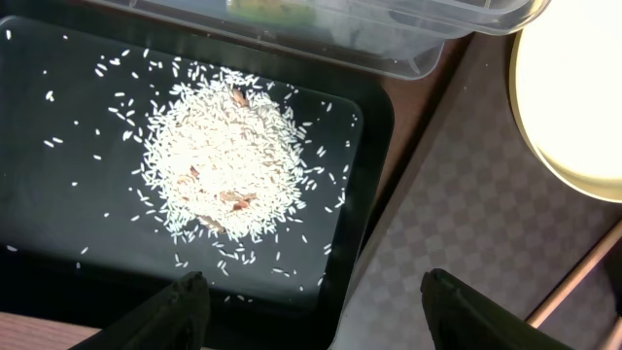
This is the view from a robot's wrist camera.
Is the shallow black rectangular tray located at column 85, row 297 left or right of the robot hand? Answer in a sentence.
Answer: The shallow black rectangular tray located at column 85, row 297 is positioned to the gripper's left.
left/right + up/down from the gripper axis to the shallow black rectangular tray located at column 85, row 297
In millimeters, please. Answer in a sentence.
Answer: The in-plane displacement from the gripper axis to the shallow black rectangular tray located at column 85, row 297 amounts to 160 mm to the left and 100 mm down.
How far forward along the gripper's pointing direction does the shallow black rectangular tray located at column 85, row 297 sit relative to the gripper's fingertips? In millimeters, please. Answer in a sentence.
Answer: The axial distance from the jaws to the shallow black rectangular tray located at column 85, row 297 is 88 mm.
